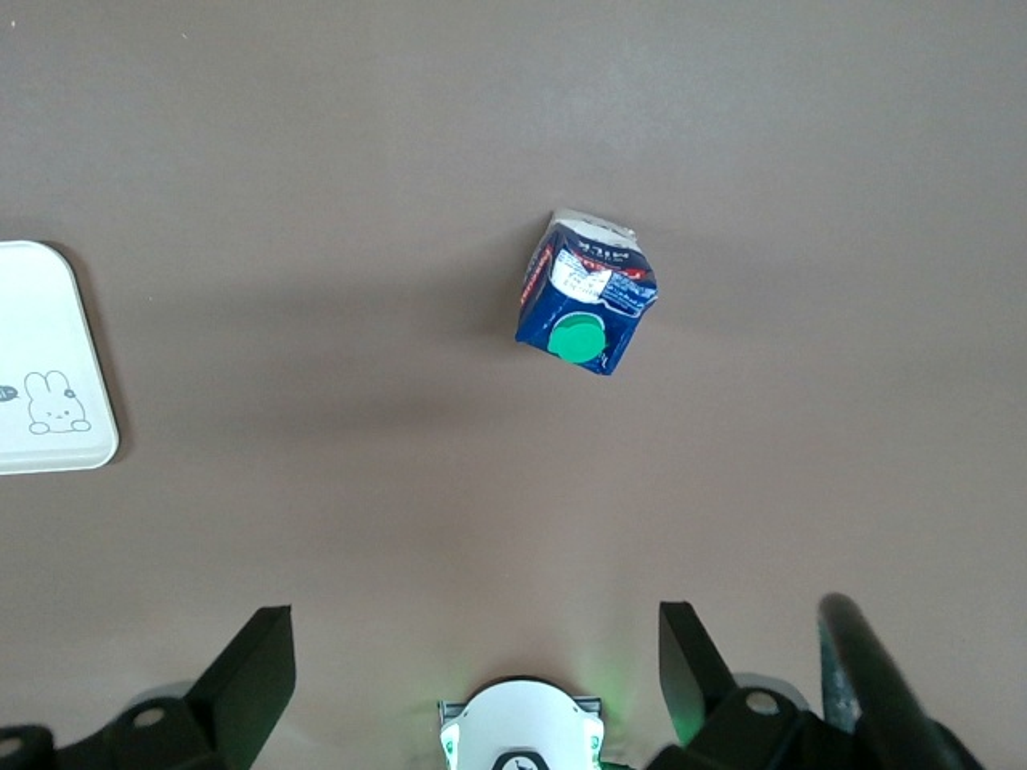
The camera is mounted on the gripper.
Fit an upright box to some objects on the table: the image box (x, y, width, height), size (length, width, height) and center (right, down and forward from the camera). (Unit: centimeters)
blue milk carton: [515, 210, 143, 165], [8.5, 7.0, 20.7], [4.4, -8.2, 45.9] cm

